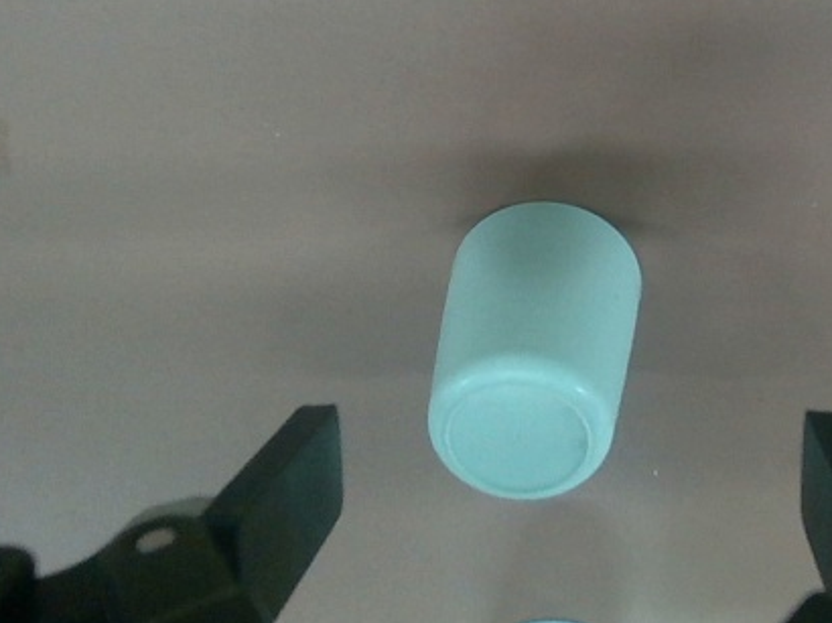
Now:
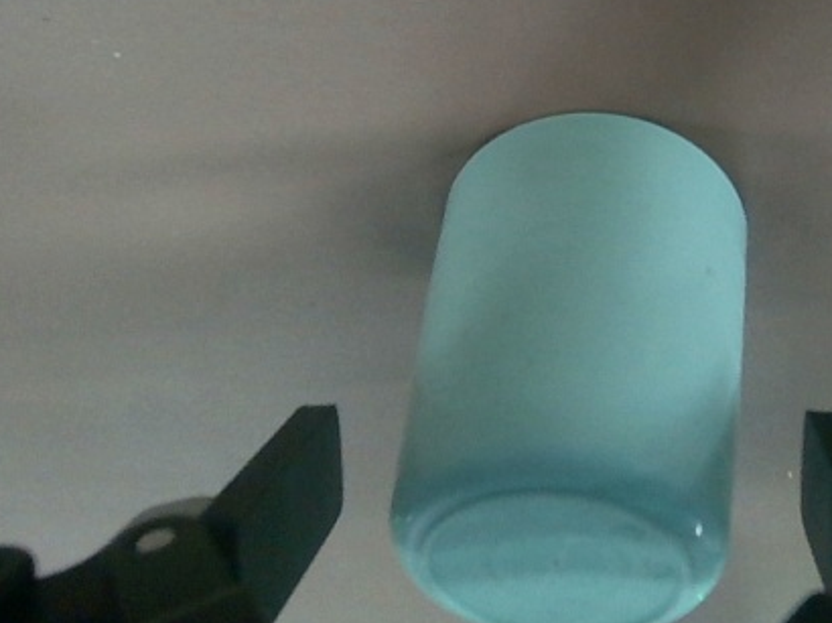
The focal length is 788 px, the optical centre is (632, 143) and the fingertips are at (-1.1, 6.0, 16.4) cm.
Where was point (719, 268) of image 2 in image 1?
[622, 296]
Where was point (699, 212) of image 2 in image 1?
[614, 267]
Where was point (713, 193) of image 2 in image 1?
[623, 259]
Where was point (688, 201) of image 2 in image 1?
[608, 260]
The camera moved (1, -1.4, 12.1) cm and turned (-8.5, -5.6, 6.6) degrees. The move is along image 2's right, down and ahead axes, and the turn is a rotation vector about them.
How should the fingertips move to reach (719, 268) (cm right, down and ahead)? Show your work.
In image 1: (622, 296)
Lens distortion: small
Corrected for the turn = (622, 296) rotated by (8.5, 5.6, -6.6) degrees = (709, 174)
Disparity in y = 174 - 268 = -94 px
Pixels from centre = 174 - 143 = 31 px
Depth = (focal length * move down - pixels from centre * move ahead) / disparity = (788 * (-1.4) - 31 * 12.1) / (-94) = (-1103.2 - 375.1) / (-94) = -1478.3 / (-94) = 15.7 cm
Right of the camera = (x - centre x) * depth / focal length = (719 - 632) * 15.7 / 788 = 1.7 cm
Down from the camera = (y - centre y) * depth / focal length = (268 - 143) * 15.7 / 788 = 2.5 cm
From the fingertips = (right, down, depth) - fingertips = (1.7, 2.5, 15.7) - (-1.1, 6.0, 16.4) = (2.8, -3.5, -0.7) cm
Between the fingers? no
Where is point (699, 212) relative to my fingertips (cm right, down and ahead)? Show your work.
In image 1: (614, 267)
Lens distortion: small
Corrected for the turn = (614, 267) rotated by (8.5, 5.6, -6.6) degrees = (698, 146)
Disparity in y = 146 - 212 = -66 px
Pixels from centre = 146 - 143 = 3 px
Depth = (focal length * move down - pixels from centre * move ahead) / disparity = (788 * (-1.4) - 3 * 12.1) / (-66) = (-1103.2 - 36.3) / (-66) = -1139.5 / (-66) = 17.3 cm
Right of the camera = (x - centre x) * depth / focal length = (699 - 632) * 17.3 / 788 = 1.5 cm
Down from the camera = (y - centre y) * depth / focal length = (212 - 143) * 17.3 / 788 = 1.5 cm
From the fingertips = (right, down, depth) - fingertips = (1.5, 1.5, 17.3) - (-1.1, 6.0, 16.4) = (2.6, -4.5, 0.9) cm
Between the fingers? no
